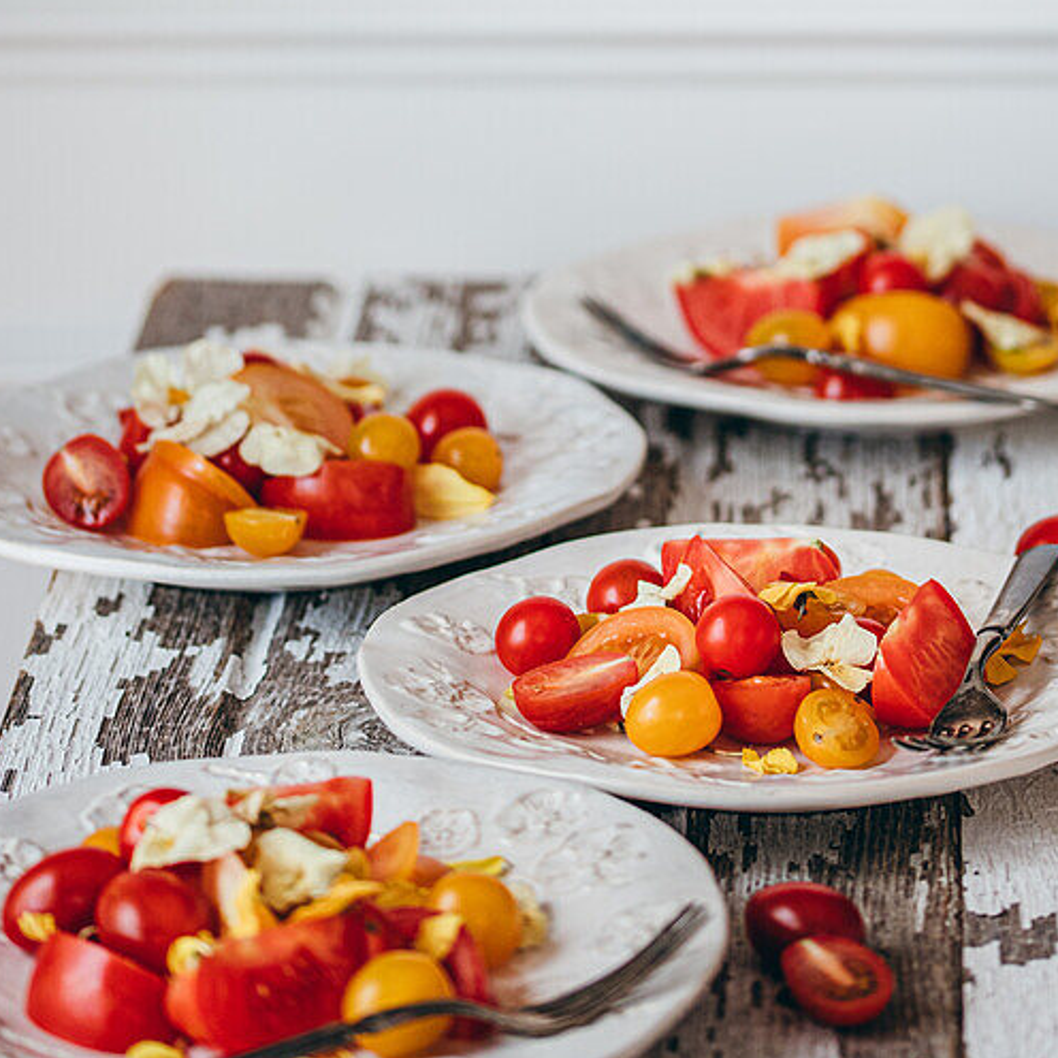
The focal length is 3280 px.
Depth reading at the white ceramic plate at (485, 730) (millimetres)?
1078
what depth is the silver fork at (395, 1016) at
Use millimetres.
916
